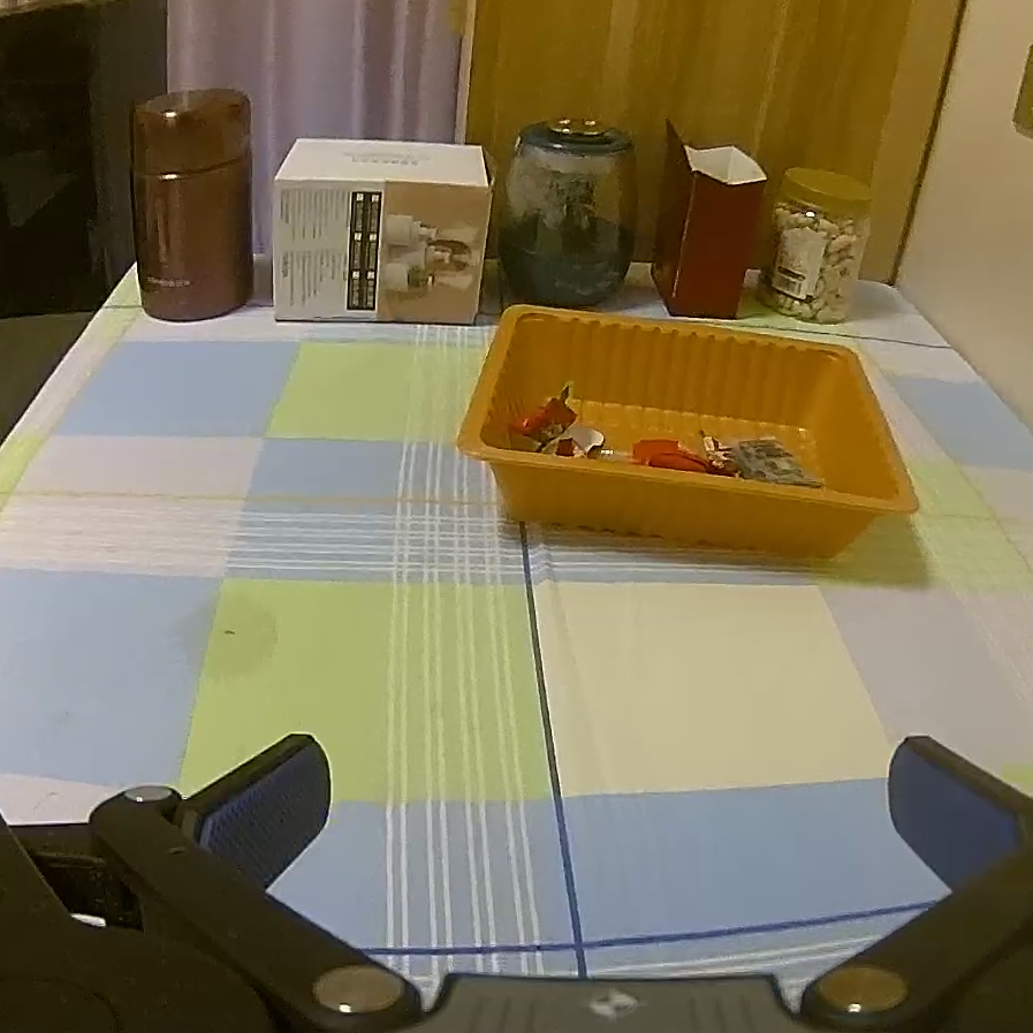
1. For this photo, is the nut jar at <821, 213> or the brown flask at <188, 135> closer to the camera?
That's the brown flask.
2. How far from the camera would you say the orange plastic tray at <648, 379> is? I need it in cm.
It's roughly 66.2 centimetres from the lens.
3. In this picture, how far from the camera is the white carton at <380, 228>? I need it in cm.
68.1 centimetres from the camera.
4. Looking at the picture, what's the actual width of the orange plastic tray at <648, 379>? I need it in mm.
I'd put it at 278 millimetres.
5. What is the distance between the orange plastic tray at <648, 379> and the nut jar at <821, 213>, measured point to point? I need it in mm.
About 291 millimetres, straight-line.
